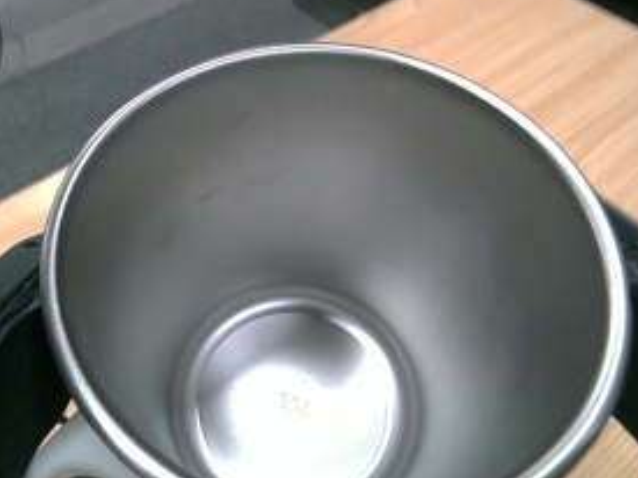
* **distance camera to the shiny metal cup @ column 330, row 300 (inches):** 4.9
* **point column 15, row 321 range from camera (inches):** 2.6
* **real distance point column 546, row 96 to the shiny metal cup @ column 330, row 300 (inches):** 11.6
